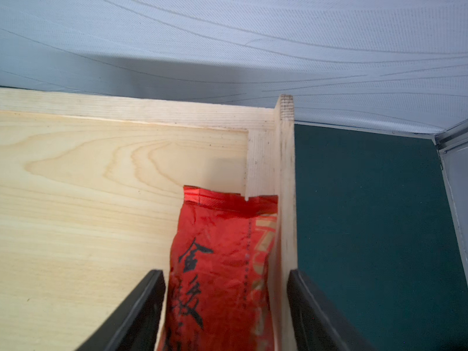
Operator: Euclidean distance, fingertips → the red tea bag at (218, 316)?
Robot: About 1.4 cm.
